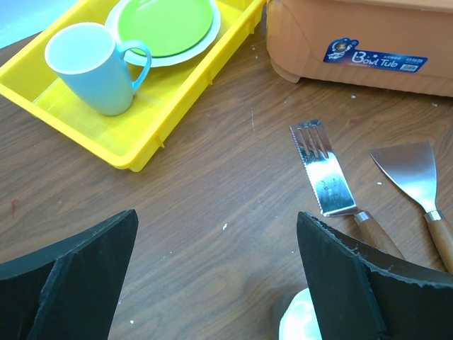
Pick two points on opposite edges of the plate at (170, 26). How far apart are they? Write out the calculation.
Real size ≈ 14.2 cm
Edges: (117, 28), (209, 28)
Size in the image = 209 − 117 = 92 px
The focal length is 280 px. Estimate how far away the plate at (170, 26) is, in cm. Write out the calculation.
Depth = focal length × real size / size in the image = 280 × 14.2 / 92 = 43.2 cm
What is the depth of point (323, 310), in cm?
10.7
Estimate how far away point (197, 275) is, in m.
0.328
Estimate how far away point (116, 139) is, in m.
0.397
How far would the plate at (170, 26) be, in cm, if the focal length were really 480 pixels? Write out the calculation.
Depth = focal length × real size / size in the image = 480 × 14.2 / 92 = 74.1 cm
